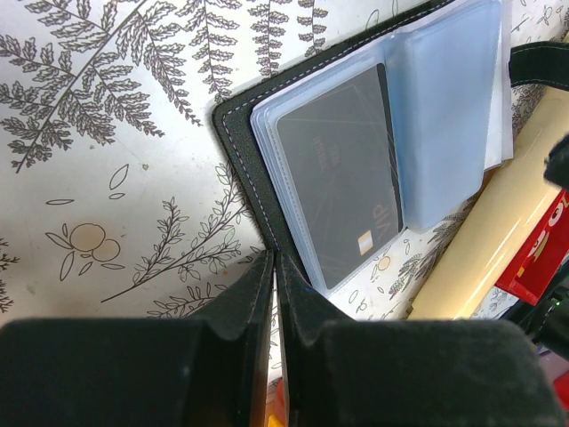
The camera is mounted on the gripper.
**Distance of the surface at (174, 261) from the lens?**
12.9 cm

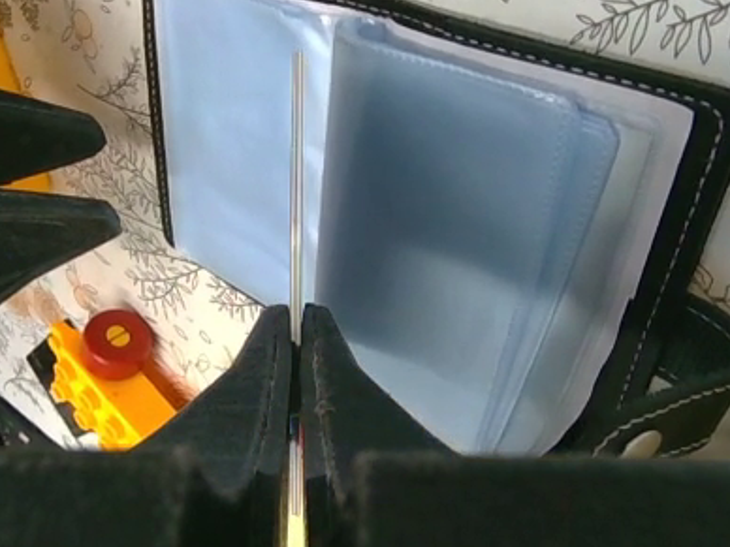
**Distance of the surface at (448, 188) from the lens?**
15.7 cm

